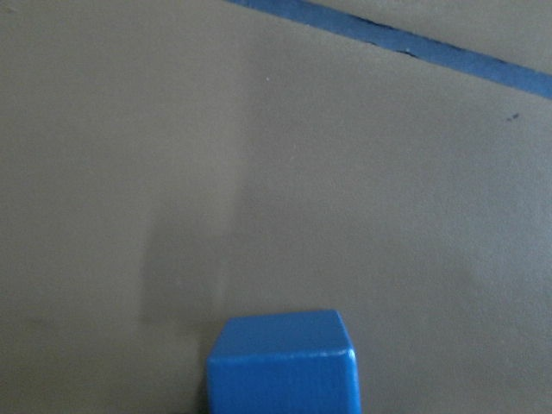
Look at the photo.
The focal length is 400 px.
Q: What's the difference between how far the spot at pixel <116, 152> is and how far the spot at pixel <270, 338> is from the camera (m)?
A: 0.031 m
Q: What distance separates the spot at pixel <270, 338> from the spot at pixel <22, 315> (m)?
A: 0.118 m
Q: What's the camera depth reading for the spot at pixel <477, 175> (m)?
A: 0.176 m
